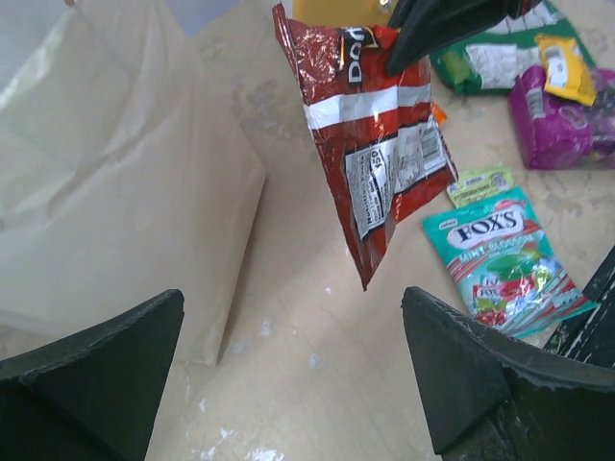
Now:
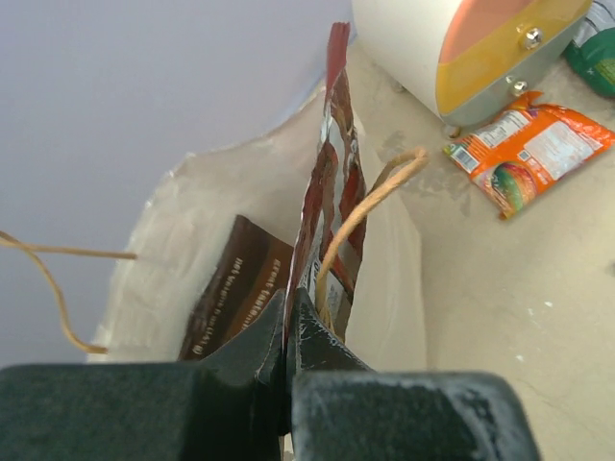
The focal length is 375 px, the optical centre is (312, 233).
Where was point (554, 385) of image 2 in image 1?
[351, 316]
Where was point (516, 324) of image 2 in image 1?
[332, 261]
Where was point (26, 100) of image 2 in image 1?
out of view
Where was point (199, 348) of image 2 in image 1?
out of view
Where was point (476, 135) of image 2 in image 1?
hidden
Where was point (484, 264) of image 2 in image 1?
[318, 207]
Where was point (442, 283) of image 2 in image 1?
[277, 219]
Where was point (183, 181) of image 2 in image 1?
out of view
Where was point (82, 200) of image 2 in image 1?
out of view
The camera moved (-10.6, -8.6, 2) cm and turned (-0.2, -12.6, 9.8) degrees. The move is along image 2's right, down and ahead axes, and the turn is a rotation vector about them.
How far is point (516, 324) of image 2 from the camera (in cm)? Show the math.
Same point in image 1: (332, 261)
Lens distortion: small
With the camera's turn undone = (332, 261) rotated by (0.2, 12.6, -9.8) degrees = (421, 250)
Disparity in x = 421 - 516 = -95 px
Pixels from centre = 421 - 312 = 109 px
Depth = (focal length × move right - pixels from centre × move ahead) / disparity = (375 × (-10.6) - 109 × 2) / (-95) = (-3975 - 218) / (-95) = -4193 / (-95) = 44.1 cm
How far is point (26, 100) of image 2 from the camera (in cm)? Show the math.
Same point in image 1: out of view, so can't triangulate
Depth by eye ≈ 37.1 cm
